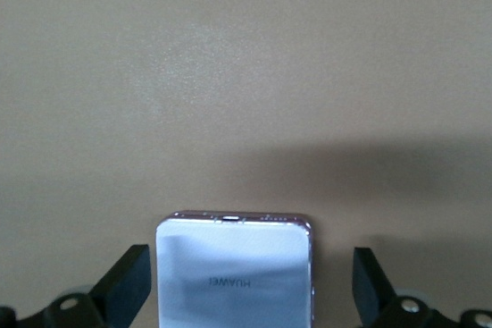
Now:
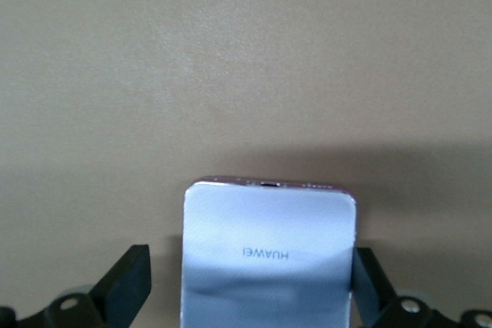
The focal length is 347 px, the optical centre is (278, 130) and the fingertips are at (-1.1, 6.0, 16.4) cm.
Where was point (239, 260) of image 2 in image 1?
[207, 289]
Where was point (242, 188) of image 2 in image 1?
[205, 223]
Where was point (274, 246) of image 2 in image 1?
[237, 275]
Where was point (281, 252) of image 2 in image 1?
[244, 280]
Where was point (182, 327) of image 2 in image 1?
out of view
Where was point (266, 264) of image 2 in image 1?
[231, 291]
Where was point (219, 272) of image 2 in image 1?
[190, 300]
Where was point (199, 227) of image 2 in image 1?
[170, 260]
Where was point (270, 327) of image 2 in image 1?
out of view
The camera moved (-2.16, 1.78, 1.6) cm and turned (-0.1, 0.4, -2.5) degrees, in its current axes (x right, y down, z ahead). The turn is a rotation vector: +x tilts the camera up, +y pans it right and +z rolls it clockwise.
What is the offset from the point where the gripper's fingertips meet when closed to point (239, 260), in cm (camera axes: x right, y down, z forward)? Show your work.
In image 1: (207, 289)
Lens distortion: small
Corrected for the turn = (207, 289) rotated by (0.1, -0.4, 2.5) degrees = (198, 285)
Shift in x = 198 - 239 = -41 px
Pixels from centre = 198 - 278 = -80 px
Depth = (focal length · move right - pixels from centre · move ahead) / shift = (347 · (-2.16) - (-80) · 1.6) / (-41) = (-749.52 - (-128)) / (-41) = -621.52 / (-41) = 15.2 cm
Right of the camera = (x - centre x) · depth / focal length = (239 - 278) · 15.2 / 347 = -1.7 cm
Down from the camera = (y - centre y) · depth / focal length = (260 - 130) · 15.2 / 347 = 5.7 cm
Offset = (right, down, depth) - fingertips = (-1.7, 5.7, 15.2) - (-1.1, 6.0, 16.4) = (-0.6, -0.3, -1.2) cm
Between the fingers? yes
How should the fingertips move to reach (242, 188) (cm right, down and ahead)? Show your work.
In image 1: (205, 223)
Lens distortion: small
Corrected for the turn = (205, 223) rotated by (0.1, -0.4, 2.5) degrees = (199, 219)
Shift in x = 199 - 242 = -43 px
Pixels from centre = 199 - 278 = -79 px
Depth = (focal length · move right - pixels from centre · move ahead) / shift = (347 · (-2.16) - (-79) · 1.6) / (-43) = (-749.52 - (-126.4)) / (-43) = -623.12 / (-43) = 14.5 cm
Right of the camera = (x - centre x) · depth / focal length = (242 - 278) · 14.5 / 347 = -1.5 cm
Down from the camera = (y - centre y) · depth / focal length = (188 - 130) · 14.5 / 347 = 2.4 cm
Offset = (right, down, depth) - fingertips = (-1.5, 2.4, 14.5) - (-1.1, 6.0, 16.4) = (-0.4, -3.6, -1.9) cm
Between the fingers? no
